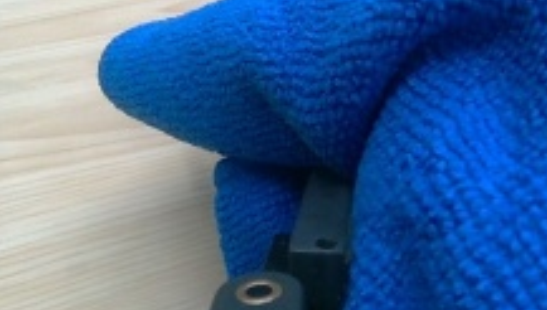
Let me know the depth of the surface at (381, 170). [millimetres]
Around 78 millimetres
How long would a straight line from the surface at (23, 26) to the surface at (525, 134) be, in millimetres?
Around 245 millimetres
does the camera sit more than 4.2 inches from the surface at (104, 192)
Yes
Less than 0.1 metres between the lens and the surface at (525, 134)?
Yes
